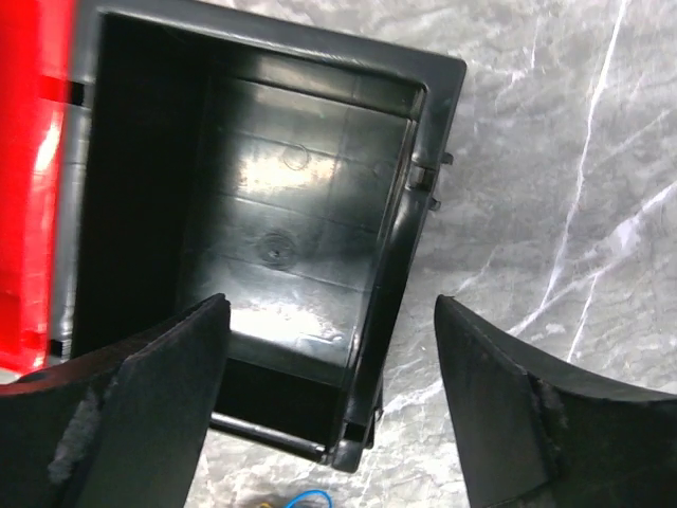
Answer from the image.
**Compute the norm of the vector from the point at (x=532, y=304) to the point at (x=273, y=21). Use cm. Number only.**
17.0

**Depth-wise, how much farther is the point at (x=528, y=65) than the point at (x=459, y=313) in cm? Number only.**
6.5

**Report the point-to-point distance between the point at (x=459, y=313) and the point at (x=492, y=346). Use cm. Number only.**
2.6

